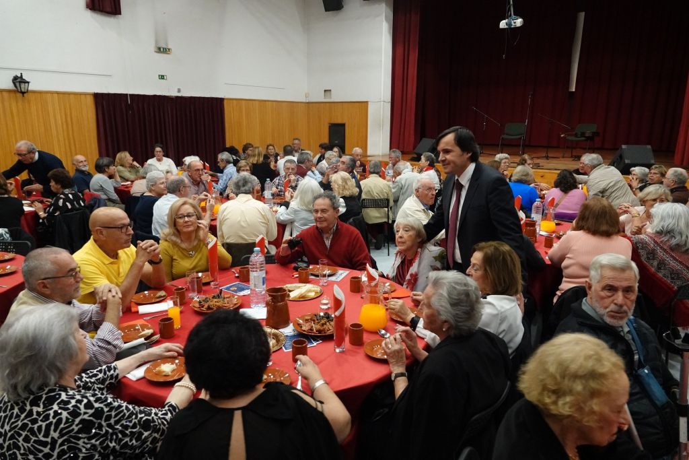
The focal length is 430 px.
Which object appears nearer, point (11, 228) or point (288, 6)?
point (11, 228)

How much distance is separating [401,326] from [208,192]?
5.16m

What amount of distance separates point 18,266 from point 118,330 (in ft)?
6.81

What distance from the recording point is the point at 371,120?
13391mm

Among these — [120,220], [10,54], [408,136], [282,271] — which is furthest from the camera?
[408,136]

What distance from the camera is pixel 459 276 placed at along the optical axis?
201 cm

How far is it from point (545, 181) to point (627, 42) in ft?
19.4

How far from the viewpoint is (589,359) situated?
1.38 metres

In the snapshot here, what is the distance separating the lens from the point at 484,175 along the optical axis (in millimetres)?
2971

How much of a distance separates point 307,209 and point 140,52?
793 centimetres

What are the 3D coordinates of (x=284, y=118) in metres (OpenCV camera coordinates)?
(-1.92, -3.57, 13.95)

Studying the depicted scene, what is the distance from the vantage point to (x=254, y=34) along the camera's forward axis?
1262 centimetres

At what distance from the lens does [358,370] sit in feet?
6.84

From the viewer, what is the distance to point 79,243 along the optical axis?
5090mm

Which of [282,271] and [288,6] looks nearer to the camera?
[282,271]

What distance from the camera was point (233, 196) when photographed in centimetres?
575

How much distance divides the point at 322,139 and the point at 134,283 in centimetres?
1231

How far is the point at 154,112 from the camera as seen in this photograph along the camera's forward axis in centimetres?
1069

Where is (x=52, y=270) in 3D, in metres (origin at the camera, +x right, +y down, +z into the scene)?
(-1.45, 0.20, 2.16)

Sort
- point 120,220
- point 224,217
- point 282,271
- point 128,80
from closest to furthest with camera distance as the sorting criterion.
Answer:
point 120,220 < point 282,271 < point 224,217 < point 128,80

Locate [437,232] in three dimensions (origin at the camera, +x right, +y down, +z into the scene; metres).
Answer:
(0.74, 0.02, 3.45)

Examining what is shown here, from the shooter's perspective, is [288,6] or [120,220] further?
[288,6]

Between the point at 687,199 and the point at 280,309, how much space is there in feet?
17.2
